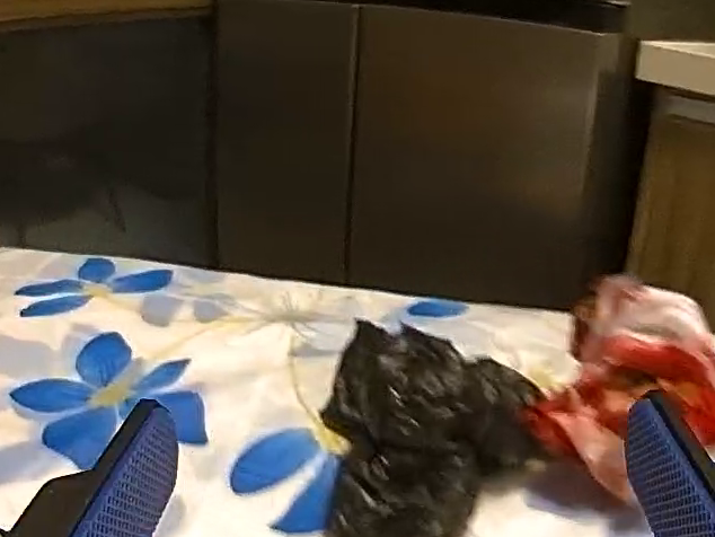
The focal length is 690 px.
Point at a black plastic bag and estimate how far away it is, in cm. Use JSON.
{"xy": [425, 421], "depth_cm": 24.3}
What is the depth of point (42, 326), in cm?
35.1
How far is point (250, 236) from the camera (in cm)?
120.1
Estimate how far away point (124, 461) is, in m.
0.094
